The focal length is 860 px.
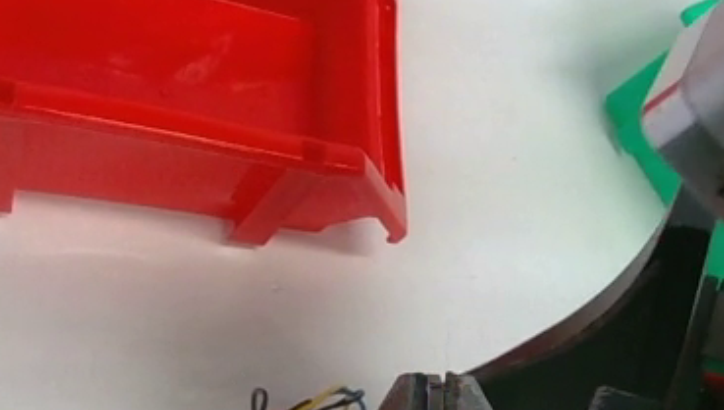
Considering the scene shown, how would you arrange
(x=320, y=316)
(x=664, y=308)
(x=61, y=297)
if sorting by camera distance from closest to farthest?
(x=664, y=308) < (x=61, y=297) < (x=320, y=316)

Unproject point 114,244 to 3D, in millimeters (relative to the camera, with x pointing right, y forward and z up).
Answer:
(-88, 318, -15)

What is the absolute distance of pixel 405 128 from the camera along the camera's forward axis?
39.0cm

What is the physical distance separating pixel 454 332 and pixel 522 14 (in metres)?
0.182

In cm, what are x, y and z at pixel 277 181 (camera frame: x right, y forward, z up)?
(-2.7, 28.2, 0.7)

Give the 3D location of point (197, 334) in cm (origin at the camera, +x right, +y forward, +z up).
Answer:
(-6.0, 31.7, -4.8)

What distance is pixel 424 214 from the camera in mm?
376

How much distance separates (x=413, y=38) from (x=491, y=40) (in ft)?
0.148

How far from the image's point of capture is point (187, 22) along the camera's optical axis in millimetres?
364

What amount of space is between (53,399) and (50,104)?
104 millimetres

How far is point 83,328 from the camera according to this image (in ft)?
0.994

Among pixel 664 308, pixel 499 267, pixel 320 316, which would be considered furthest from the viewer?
pixel 499 267

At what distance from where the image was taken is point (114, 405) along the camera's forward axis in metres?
0.296

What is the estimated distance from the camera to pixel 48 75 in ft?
1.090

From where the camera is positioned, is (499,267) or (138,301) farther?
(499,267)

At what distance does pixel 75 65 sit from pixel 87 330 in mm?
102

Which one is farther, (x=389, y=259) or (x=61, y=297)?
(x=389, y=259)

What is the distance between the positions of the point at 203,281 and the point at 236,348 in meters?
0.028

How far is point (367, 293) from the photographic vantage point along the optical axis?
1.150 feet

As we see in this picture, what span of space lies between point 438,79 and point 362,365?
147 mm

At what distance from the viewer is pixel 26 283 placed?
30.2cm

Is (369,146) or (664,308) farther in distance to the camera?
(369,146)

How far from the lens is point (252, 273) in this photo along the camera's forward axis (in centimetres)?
33.5
